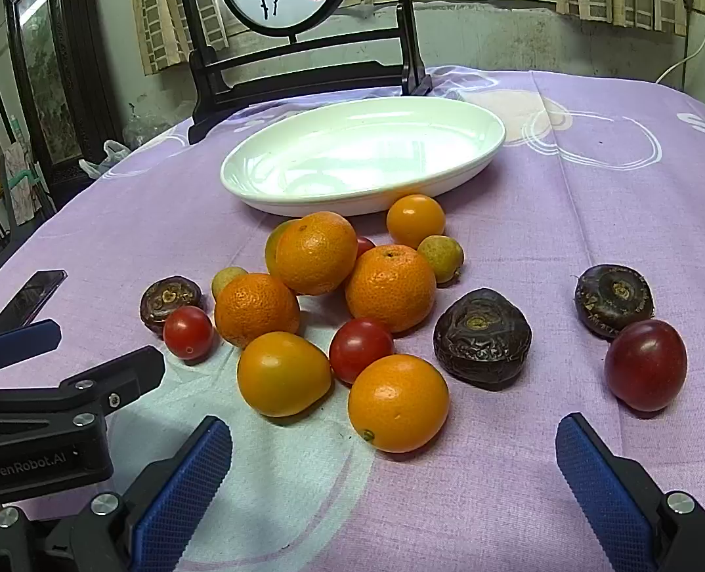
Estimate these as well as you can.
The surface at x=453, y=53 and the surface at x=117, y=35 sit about 132.5 cm from each other.
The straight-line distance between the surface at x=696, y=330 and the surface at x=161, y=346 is 31.3 cm.
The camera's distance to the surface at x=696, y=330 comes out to 15.6 cm.
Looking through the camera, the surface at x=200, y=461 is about 9.1 cm away.
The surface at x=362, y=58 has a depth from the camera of 108.8 cm.
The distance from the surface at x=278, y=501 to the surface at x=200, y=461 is 7.1 cm.
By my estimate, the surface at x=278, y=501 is 14.7 cm from the camera.
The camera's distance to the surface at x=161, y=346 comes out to 23.4 cm.
